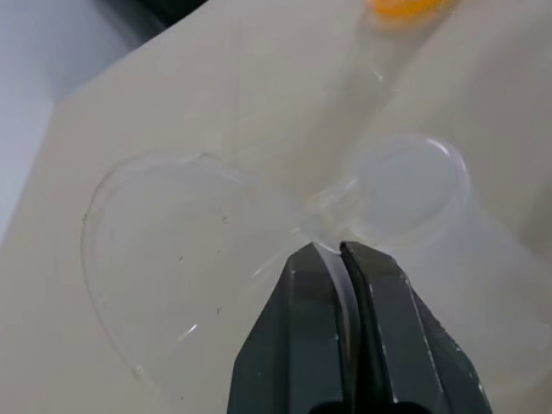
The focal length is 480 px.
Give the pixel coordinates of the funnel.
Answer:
(172,270)

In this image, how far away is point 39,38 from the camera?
84.4cm

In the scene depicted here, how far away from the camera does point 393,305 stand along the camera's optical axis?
2.72 inches

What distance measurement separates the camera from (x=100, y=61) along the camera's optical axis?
2.934 ft

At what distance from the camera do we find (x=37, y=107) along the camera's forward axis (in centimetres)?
79.9

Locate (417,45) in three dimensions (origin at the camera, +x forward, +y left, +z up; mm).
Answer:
(383, -114, 130)

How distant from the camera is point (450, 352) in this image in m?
0.064

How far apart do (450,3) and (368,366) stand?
402 mm

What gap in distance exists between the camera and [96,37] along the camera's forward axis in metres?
0.905

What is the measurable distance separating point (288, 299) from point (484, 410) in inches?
1.19

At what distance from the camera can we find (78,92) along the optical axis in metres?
0.876

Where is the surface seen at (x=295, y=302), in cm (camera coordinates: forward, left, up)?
(6.9, -0.3, -1.4)

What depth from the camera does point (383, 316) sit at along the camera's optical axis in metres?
0.067
